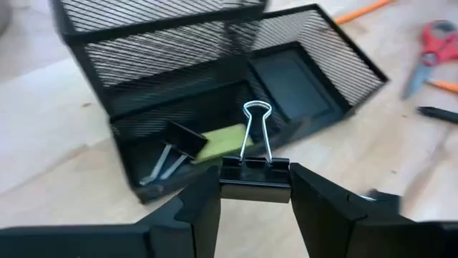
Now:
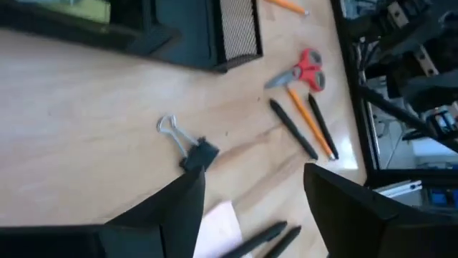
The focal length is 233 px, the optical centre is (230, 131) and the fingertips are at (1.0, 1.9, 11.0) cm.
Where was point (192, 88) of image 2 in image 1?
[333, 145]
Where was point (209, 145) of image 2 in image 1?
[384, 194]
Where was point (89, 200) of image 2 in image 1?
out of view
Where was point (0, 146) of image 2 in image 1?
out of view
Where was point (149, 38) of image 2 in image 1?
[285, 131]
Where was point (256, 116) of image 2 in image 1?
[415, 134]
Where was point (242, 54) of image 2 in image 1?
[367, 92]
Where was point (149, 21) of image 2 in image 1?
[282, 123]
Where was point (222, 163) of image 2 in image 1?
[413, 205]
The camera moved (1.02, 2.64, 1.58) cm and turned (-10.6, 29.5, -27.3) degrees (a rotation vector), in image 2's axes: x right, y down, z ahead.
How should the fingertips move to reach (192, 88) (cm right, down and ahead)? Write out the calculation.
Match in image 1: (333, 145)
Lens distortion: small
Without the rotation = (333, 145) rotated by (10.6, -29.5, 27.3) degrees = (204, 118)
Disparity in y = 118 - 88 = 30 px
Pixels from centre = 118 - 131 = -13 px
Depth = (focal length · move down - pixels from centre · move ahead) / disparity = (233 · 2.64 - (-13) · 1.58) / 30 = (615.12 - (-20.54)) / 30 = 635.66 / 30 = 21.2 cm
Right of the camera = (x - centre x) · depth / focal length = (192 - 230) · 21.2 / 233 = -3.5 cm
Down from the camera = (y - centre y) · depth / focal length = (88 - 131) · 21.2 / 233 = -3.9 cm
Offset = (right, down, depth) - fingertips = (-3.5, -3.9, 21.2) - (1.0, 1.9, 11.0) = (-4.5, -5.8, 10.2) cm
Between the fingers? no
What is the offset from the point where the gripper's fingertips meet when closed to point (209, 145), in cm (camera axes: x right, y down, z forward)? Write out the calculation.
Match in image 1: (384, 194)
Lens distortion: small, but the shift is too small to rely on once the turn is undone
Depth ≈ 20.3 cm
Right of the camera = (x - centre x) · depth / focal length = (209 - 230) · 20.3 / 233 = -1.8 cm
Down from the camera = (y - centre y) · depth / focal length = (145 - 131) · 20.3 / 233 = 1.2 cm
Offset = (right, down, depth) - fingertips = (-1.8, 1.2, 20.3) - (1.0, 1.9, 11.0) = (-2.8, -0.7, 9.3) cm
Between the fingers? no
